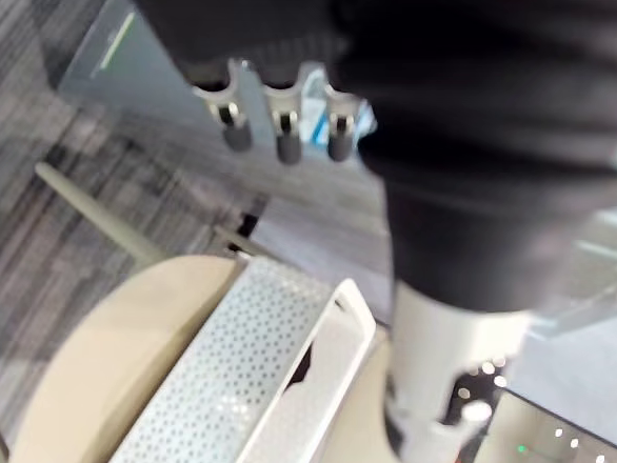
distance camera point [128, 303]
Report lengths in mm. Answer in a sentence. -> The estimated depth of point [128, 303] from the camera is 311 mm.
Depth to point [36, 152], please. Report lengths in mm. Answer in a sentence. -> Along the camera's viewing axis, point [36, 152] is 538 mm out.
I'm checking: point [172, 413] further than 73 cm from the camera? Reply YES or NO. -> NO
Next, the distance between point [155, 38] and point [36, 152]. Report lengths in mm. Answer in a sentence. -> The direct distance between point [155, 38] and point [36, 152] works out to 314 mm.
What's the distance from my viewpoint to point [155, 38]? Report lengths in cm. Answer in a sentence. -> Point [155, 38] lies at roughly 40.8 cm from the camera.
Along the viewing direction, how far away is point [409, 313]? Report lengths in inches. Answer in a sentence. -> The camera is separated from point [409, 313] by 2.8 in.
